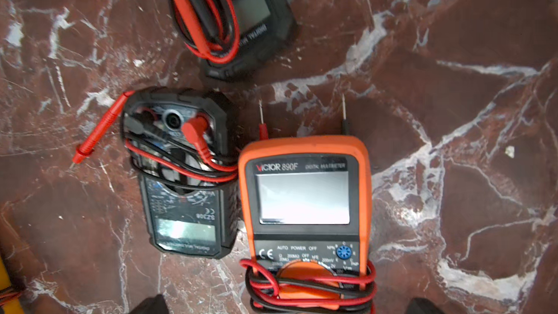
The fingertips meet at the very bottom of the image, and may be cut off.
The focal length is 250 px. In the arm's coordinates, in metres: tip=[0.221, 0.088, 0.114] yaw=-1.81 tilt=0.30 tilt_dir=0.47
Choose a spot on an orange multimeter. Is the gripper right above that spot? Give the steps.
Orange multimeter: at (303, 209)
Spot straight below the gripper: (307, 223)
Offset right in the picture ≈ -0.002 m
Offset up in the picture ≈ 0.008 m
Picture right, in the arm's axes = (cos(yaw), sin(yaw)) = (cos(-1.81), sin(-1.81)) = (-0.237, -0.972)
Picture up, in the arm's axes = (-sin(yaw), cos(yaw)) = (0.972, -0.237)
Move = offset right · picture right + offset up · picture up = -0.002 · (-0.237, -0.972) + 0.008 · (0.972, -0.237) = (0.008, 0.000) m
Goal = tip + move = (0.221, 0.088) + (0.008, 0.000) = (0.229, 0.088) m
Distance to move = √(0.008² + 0.000²) = 0.008 m
Lined up (within 0.02 m)? 0.008 < 0.02, so yes
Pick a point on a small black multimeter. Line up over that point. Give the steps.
Small black multimeter: at (185, 186)
Spot straight below the gripper: (307, 223)
Offset right in the picture ≈ -0.080 m
Offset up in the picture ≈ 0.017 m
Picture right, in the arm's axes = (cos(yaw), sin(yaw)) = (cos(-1.81), sin(-1.81)) = (-0.237, -0.972)
Picture up, in the arm's axes = (-sin(yaw), cos(yaw)) = (0.972, -0.237)
Move = offset right · picture right + offset up · picture up = -0.080 · (-0.237, -0.972) + 0.017 · (0.972, -0.237) = (0.035, 0.074) m
Goal = tip + move = (0.221, 0.088) + (0.035, 0.074) = (0.256, 0.162) m
Distance to move = √(0.035² + 0.074²) = 0.082 m
Lined up before the move (within 0.02 m)? 0.082 ≥ 0.02, so no
